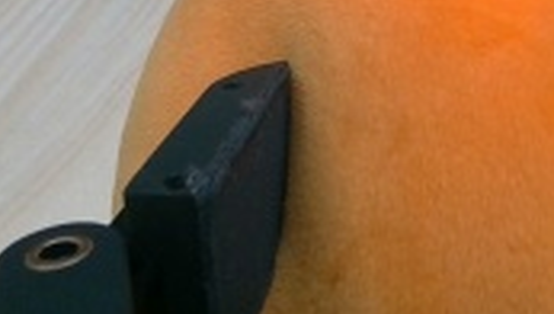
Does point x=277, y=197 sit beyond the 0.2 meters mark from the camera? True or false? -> False
